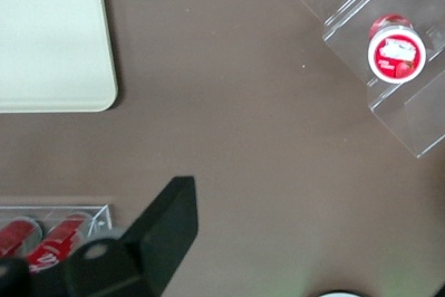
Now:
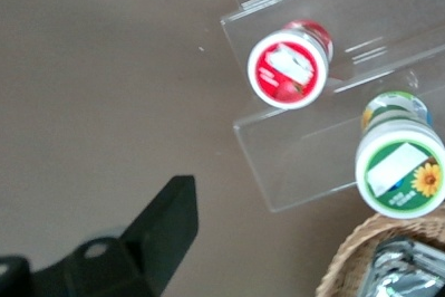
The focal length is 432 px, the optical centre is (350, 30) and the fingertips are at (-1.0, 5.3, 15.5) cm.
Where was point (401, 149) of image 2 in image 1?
out of view
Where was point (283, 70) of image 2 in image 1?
[395, 56]
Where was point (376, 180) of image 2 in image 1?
out of view
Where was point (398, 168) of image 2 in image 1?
out of view
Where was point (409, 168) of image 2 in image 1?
out of view
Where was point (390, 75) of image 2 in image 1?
out of view
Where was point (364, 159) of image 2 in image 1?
out of view
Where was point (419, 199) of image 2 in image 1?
out of view
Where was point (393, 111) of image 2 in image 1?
out of view
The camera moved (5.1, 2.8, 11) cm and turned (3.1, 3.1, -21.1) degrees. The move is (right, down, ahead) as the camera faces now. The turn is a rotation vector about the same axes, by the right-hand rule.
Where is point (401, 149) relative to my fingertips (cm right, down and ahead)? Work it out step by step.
Same point in image 1: out of view, so can't triangulate
Estimated depth ≈ 24.0 cm
Right of the camera = (x − centre x) × depth ÷ focal length = (401 − 350) × 24.0 ÷ 432 = 2.8 cm
Down from the camera = (y − centre y) × depth ÷ focal length = (149 − 30) × 24.0 ÷ 432 = 6.6 cm
Offset = (right, down, depth) − fingertips = (2.8, 6.6, 24.0) − (-1.0, 5.3, 15.5) = (3.8, 1.3, 8.5) cm
Is that point where the fingertips would close? no
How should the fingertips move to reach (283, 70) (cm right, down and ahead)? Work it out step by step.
Same point in image 1: (395, 56)
Lens distortion: small
Corrected for the turn = (395, 56) rotated by (-3.1, -3.1, 21.1) degrees = (356, 89)
Disparity in x = 356 − 283 = 73 px
Pixels from centre = 356 − 350 = 6 px
Depth = (focal length × move right − pixels from centre × move ahead) ÷ disparity = (432 × 5.1 − 6 × 11) ÷ 73 = (2203.2 − 66) ÷ 73 = 2137.2 ÷ 73 = 29.3 cm
Right of the camera = (x − centre x) × depth ÷ focal length = (283 − 350) × 29.3 ÷ 432 = -4.5 cm
Down from the camera = (y − centre y) × depth ÷ focal length = (70 − 30) × 29.3 ÷ 432 = 2.7 cm
Offset = (right, down, depth) − fingertips = (-4.5, 2.7, 29.3) − (-1.0, 5.3, 15.5) = (-3.5, -2.6, 13.8) cm
Is that point where the fingertips would close? no
